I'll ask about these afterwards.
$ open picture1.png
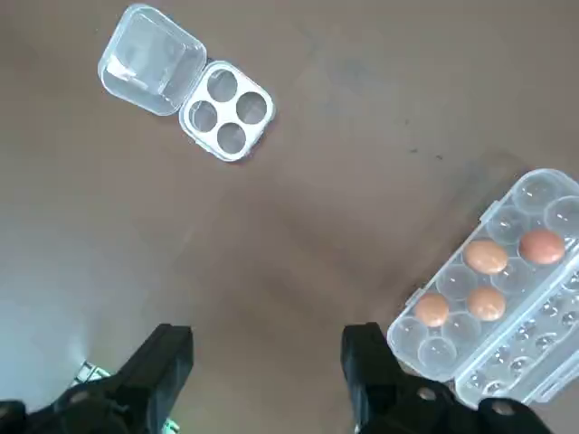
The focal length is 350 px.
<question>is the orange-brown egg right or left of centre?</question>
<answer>right</answer>
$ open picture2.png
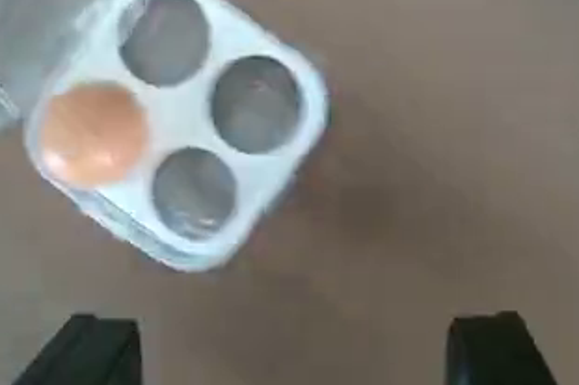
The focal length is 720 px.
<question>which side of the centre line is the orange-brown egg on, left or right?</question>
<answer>left</answer>
